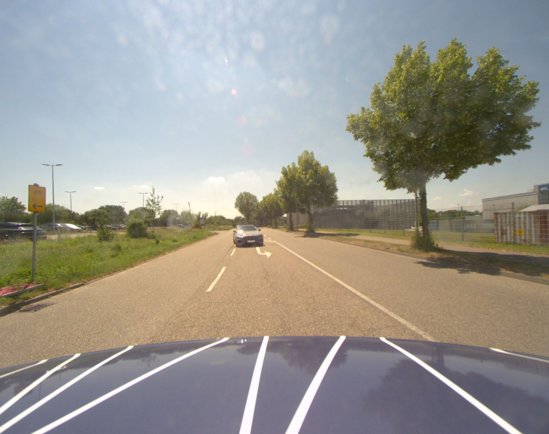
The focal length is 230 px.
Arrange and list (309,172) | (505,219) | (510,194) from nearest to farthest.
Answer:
(505,219) < (309,172) < (510,194)

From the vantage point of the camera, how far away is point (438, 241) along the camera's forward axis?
14.9 metres

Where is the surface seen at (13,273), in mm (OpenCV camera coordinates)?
(-7663, 1644, 6285)

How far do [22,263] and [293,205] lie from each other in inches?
1146

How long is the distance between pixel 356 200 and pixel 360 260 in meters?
59.5

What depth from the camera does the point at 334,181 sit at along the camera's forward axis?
23.1 m

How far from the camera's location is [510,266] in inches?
264

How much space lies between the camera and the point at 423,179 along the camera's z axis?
396 inches

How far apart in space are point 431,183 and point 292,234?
19012mm

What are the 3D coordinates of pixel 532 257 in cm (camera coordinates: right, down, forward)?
(947, 151, 864)

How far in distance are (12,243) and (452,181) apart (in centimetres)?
2077

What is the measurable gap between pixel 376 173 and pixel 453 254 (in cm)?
461

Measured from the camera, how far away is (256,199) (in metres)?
68.1

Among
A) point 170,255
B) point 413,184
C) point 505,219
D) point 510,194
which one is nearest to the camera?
point 413,184

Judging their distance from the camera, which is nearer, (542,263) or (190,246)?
(542,263)

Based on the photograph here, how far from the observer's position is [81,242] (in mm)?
13061

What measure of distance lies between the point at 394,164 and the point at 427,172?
1.57 metres

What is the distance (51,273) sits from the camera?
6399mm

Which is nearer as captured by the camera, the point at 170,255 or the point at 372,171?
the point at 372,171

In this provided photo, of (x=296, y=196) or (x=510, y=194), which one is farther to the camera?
(x=510, y=194)

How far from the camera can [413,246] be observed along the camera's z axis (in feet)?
30.1

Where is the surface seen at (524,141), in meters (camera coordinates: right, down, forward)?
(7.25, -2.18, 6.92)

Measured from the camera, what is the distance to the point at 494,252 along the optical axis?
995cm
